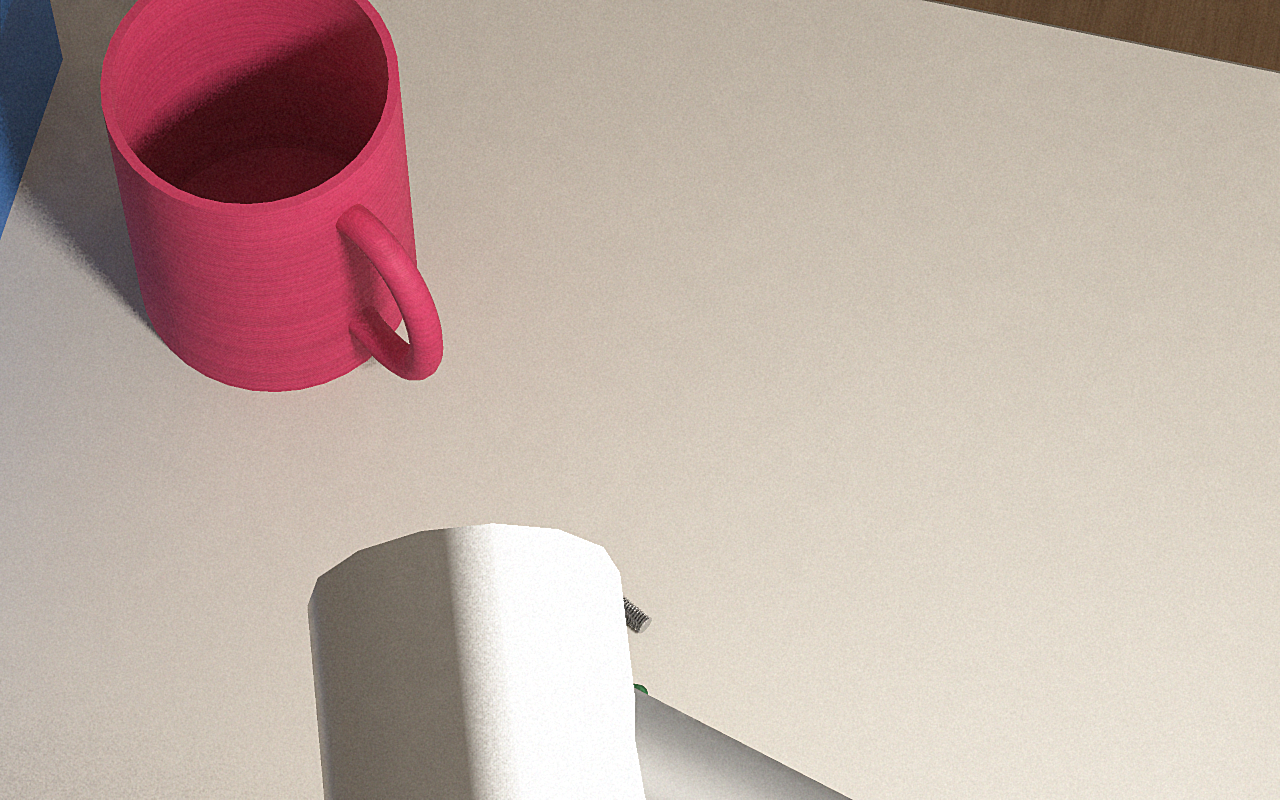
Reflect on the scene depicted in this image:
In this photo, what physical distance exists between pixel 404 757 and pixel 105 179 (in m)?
0.519

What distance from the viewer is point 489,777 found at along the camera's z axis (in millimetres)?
993

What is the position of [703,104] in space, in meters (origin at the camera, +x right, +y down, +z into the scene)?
(0.020, -0.092, 1.496)

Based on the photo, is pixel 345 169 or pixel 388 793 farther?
pixel 345 169

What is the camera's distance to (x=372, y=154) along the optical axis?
1.359 meters

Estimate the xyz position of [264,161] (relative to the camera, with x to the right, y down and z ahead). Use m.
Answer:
(-0.115, -0.073, 1.483)

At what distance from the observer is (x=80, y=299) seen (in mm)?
1468

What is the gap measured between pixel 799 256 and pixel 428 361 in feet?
0.457

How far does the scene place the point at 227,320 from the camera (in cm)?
141.4

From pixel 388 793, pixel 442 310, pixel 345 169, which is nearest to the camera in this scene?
pixel 388 793

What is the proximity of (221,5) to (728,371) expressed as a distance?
0.622 feet

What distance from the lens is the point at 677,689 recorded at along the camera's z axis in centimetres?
141.2

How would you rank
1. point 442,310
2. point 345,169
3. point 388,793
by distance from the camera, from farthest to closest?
point 442,310
point 345,169
point 388,793

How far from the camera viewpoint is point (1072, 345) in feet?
4.790

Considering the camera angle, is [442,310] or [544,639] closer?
[544,639]

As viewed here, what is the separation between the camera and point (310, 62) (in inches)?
56.46

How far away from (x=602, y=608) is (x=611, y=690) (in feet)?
0.062

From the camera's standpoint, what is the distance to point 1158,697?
1.410 meters

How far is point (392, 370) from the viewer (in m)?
1.422

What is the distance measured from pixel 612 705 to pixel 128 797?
410 millimetres

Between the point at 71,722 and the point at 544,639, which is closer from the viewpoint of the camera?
the point at 544,639

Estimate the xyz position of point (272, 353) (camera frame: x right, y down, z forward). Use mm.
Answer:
(-109, -14, 1430)

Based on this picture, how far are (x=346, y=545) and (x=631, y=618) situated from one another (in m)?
0.089
